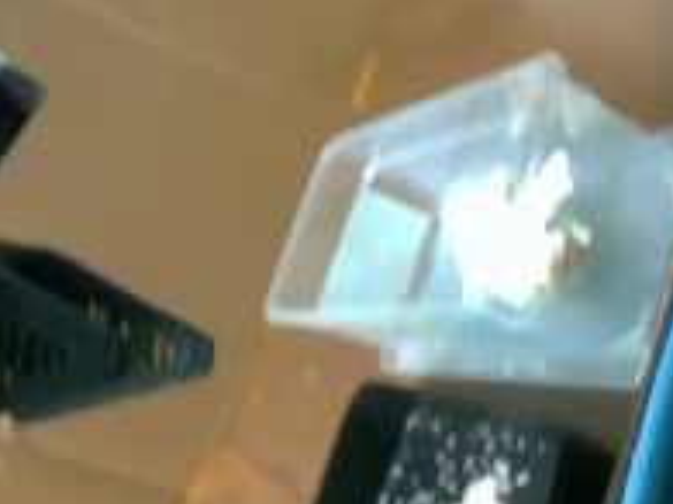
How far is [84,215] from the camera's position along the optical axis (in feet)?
3.513

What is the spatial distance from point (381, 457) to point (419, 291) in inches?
4.86

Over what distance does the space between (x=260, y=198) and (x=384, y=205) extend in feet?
1.099

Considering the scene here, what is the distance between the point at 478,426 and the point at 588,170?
0.169 metres

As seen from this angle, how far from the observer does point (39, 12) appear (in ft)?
3.443

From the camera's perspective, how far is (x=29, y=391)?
352 mm

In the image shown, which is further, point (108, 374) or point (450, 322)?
point (450, 322)

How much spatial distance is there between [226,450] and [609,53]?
0.573 metres

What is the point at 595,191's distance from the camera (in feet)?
1.976

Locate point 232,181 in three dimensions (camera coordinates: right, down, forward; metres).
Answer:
(-0.091, -0.068, 1.111)

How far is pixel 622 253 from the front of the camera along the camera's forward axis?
0.577 metres

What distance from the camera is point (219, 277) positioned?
111.1 cm

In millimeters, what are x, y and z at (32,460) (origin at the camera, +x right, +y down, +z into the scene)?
(-257, 183, 1076)

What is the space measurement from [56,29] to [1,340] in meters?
0.752

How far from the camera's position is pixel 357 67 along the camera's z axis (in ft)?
3.759

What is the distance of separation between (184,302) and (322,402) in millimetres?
227

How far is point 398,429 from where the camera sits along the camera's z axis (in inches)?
29.64

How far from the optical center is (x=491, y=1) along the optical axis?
3.060 feet

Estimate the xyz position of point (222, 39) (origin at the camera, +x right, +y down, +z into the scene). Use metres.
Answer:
(-0.101, -0.202, 1.105)
